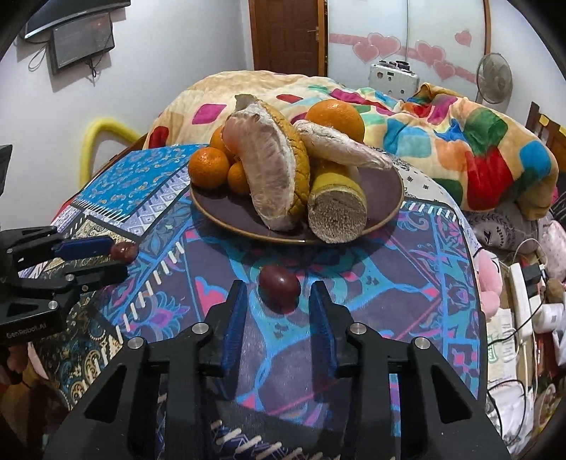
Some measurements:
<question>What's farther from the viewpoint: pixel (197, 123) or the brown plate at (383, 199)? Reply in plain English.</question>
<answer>Pixel (197, 123) is deeper.</answer>
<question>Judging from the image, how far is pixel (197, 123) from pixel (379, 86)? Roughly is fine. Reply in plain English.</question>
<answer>1393 mm</answer>
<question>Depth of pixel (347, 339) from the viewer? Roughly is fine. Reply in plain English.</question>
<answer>I'd estimate 72 mm.</answer>
